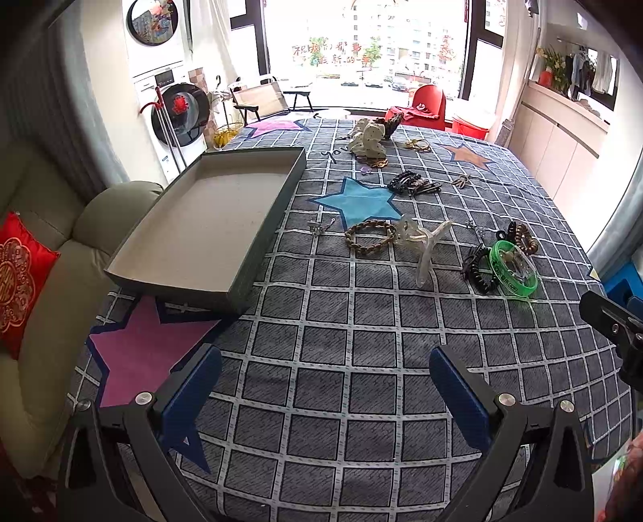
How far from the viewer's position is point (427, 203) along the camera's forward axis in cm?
32.4

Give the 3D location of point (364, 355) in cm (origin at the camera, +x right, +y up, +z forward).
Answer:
(3.4, -6.8, 20.0)

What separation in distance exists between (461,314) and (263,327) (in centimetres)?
19.1

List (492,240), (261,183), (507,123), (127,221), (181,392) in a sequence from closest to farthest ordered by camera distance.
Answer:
(181,392), (492,240), (261,183), (127,221), (507,123)

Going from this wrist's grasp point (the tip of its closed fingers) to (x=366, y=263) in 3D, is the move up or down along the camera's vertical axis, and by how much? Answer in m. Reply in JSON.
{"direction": "up", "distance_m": 0.047}

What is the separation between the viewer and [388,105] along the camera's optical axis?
1792mm

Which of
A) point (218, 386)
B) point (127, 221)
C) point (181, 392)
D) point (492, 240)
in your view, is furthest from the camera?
point (127, 221)

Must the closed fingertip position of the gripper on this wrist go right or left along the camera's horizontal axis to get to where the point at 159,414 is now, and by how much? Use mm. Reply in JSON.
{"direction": "left", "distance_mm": 53}

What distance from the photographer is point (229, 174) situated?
1.273 feet

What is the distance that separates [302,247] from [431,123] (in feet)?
5.628

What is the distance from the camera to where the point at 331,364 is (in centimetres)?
19.6

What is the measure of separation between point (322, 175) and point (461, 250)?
0.777 feet

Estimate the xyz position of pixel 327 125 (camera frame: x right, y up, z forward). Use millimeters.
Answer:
(9, 374, 545)

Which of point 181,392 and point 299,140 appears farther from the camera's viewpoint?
point 299,140

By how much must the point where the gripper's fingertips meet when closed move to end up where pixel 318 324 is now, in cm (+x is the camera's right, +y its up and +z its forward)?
(-0.5, -1.0, 8.9)

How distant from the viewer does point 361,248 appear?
26.8 centimetres

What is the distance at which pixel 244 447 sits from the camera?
15.1 centimetres

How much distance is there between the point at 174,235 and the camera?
0.298 m

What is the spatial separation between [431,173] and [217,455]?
48.6 cm

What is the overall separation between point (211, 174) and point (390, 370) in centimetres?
42.5

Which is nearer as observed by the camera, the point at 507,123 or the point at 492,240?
the point at 492,240

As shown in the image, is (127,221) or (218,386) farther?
(127,221)

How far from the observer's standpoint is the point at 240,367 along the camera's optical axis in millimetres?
194

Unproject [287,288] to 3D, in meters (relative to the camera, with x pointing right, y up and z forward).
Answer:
(-0.036, -0.014, 0.242)

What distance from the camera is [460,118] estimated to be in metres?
1.438

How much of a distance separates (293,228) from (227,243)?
0.083 meters

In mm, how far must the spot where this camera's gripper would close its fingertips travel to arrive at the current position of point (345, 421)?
86
